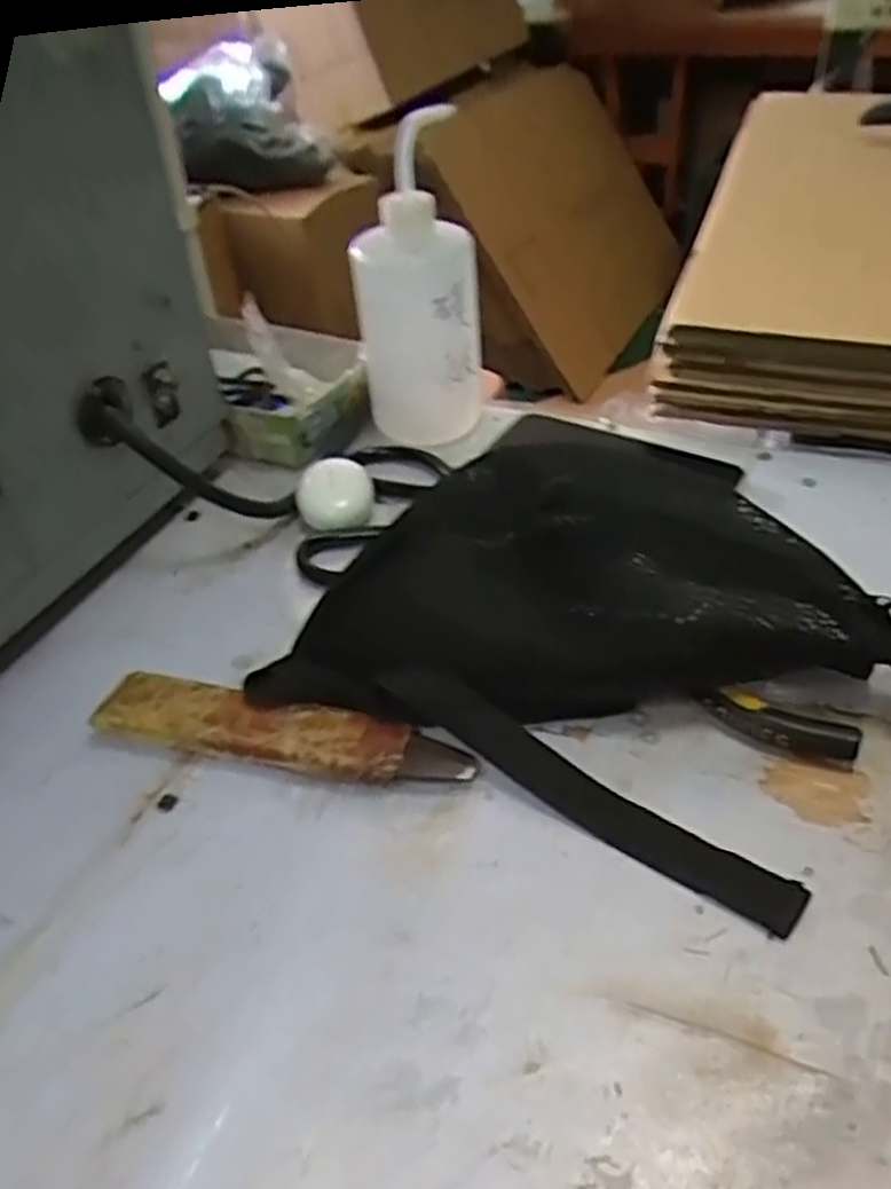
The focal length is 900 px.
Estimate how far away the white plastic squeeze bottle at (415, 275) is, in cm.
58.3
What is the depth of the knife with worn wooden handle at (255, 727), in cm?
42.8
